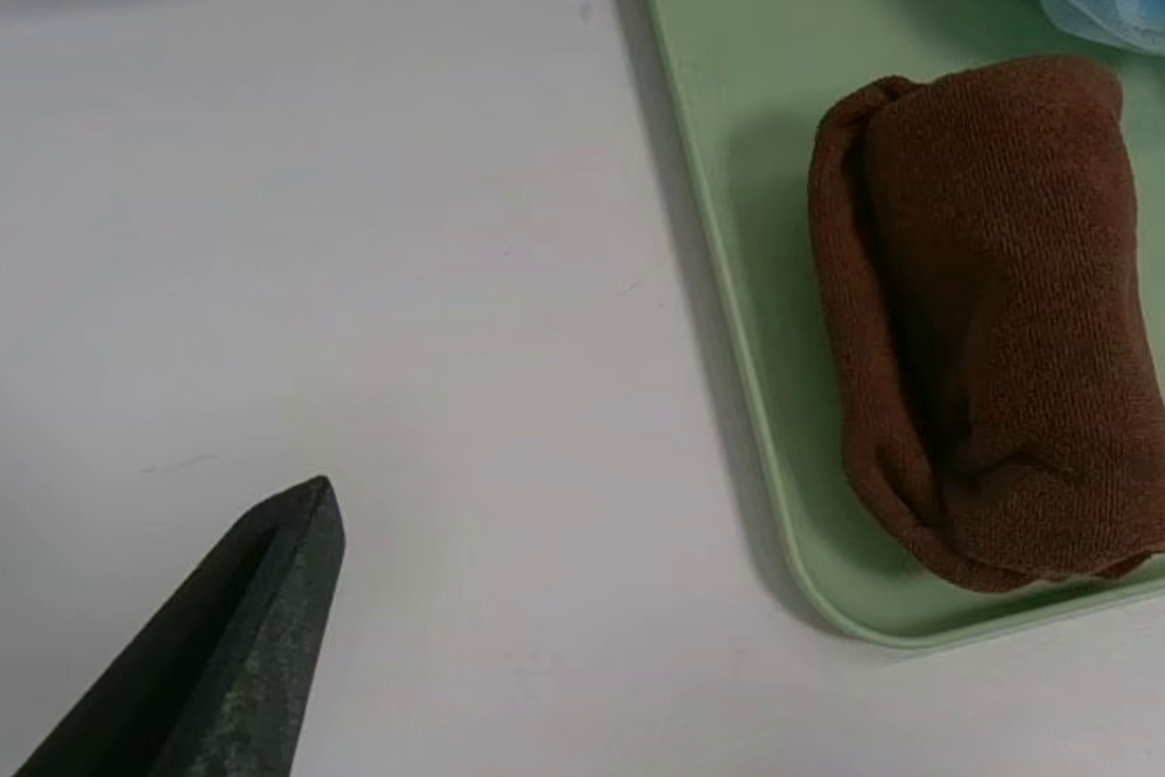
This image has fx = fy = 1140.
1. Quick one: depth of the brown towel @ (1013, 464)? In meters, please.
0.269 meters.
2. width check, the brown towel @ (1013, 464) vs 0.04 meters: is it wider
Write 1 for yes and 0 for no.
1
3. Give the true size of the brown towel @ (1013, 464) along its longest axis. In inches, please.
4.8 inches.
